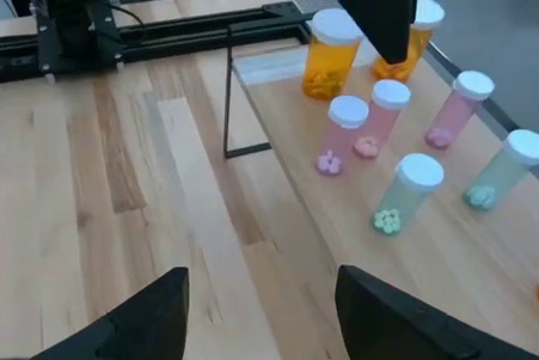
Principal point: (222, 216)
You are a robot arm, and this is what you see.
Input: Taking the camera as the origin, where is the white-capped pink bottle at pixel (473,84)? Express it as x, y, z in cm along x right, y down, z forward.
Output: 18.3, -9.9, 28.7
